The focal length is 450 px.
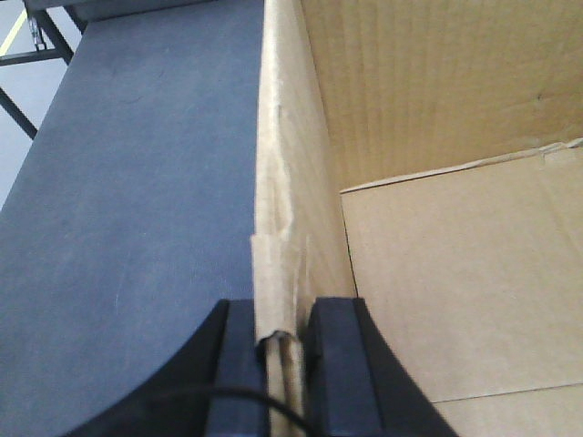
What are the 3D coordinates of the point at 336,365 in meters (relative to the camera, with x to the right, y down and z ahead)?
(0.010, 0.030, 0.080)

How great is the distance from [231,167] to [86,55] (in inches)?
18.85

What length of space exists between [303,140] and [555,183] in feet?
0.825

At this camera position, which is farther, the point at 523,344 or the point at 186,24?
the point at 186,24

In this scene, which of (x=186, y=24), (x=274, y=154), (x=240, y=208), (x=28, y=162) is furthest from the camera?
(x=186, y=24)

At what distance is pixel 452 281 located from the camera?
29.6 centimetres

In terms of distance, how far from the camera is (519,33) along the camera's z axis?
0.798ft

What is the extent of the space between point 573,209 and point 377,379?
0.296 metres

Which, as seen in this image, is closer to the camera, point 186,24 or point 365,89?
point 365,89

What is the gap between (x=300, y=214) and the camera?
11.8cm

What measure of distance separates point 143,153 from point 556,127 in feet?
1.837

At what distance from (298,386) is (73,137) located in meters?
0.777

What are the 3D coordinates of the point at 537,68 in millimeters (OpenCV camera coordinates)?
(151, -76, 266)

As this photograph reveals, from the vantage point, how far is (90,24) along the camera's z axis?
1002 millimetres

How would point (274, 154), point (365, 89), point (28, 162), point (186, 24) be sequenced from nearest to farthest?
point (274, 154) < point (365, 89) < point (28, 162) < point (186, 24)

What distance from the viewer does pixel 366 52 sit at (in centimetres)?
24.3

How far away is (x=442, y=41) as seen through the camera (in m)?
0.243

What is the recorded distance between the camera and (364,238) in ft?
1.049

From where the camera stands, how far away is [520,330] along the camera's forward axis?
27.4cm

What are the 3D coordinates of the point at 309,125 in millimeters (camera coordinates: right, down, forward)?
(11, -28, 173)

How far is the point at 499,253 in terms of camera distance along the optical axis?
0.301m

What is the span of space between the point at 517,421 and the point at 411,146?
17.6 centimetres

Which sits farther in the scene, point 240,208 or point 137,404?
point 240,208
